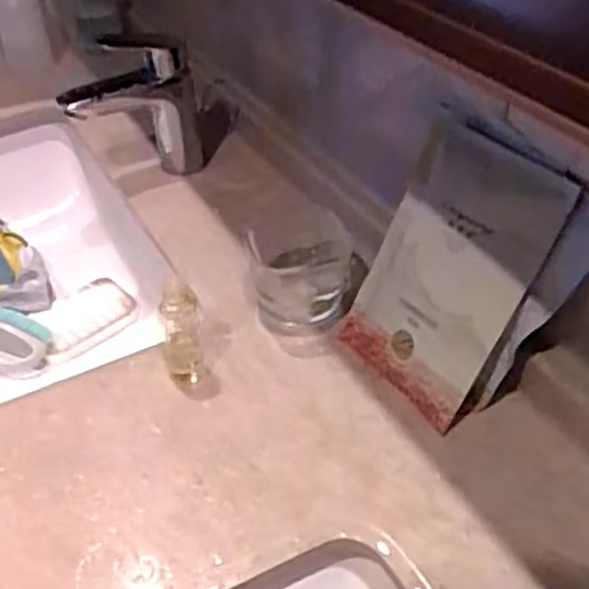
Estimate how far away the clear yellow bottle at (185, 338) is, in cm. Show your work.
Opposite edges: (171, 281), (200, 399)
Actual size ≈ 9.2 cm
Size in pixels = √((200 − 171)² + (399 − 281)²) = 122 px
Focal length ≈ 760 px
Depth = focal length × actual size / size in pixels = 760 × 9.2 / 122 = 57.3 cm
